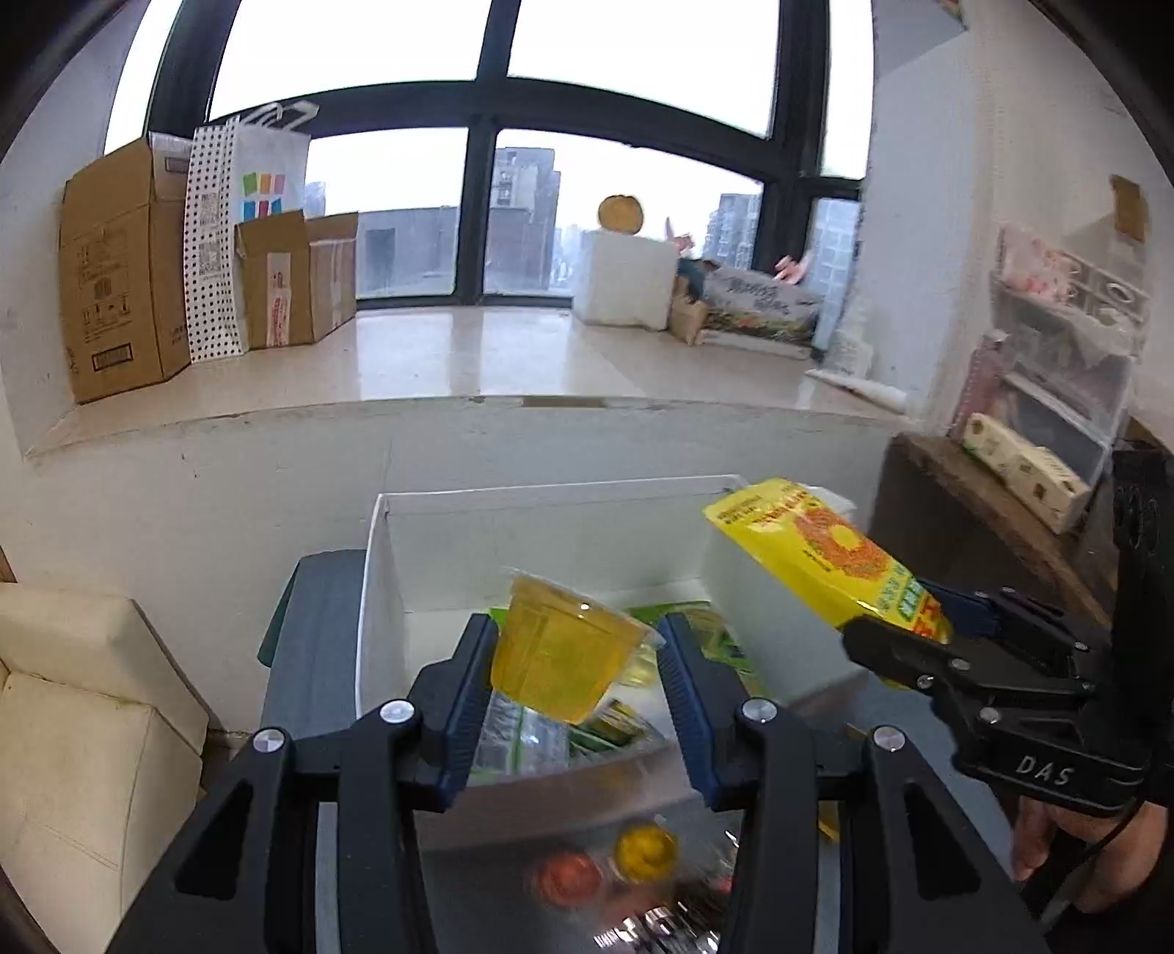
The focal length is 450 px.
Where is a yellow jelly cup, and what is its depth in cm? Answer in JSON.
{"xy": [562, 646], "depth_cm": 11.1}
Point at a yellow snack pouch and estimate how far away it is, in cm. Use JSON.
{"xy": [815, 558], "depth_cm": 15.0}
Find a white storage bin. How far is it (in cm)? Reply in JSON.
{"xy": [558, 536], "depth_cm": 35.0}
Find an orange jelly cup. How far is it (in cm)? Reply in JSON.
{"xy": [569, 878], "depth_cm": 17.8}
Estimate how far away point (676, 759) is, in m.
0.183
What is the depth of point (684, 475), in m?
0.543
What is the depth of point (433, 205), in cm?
74.1
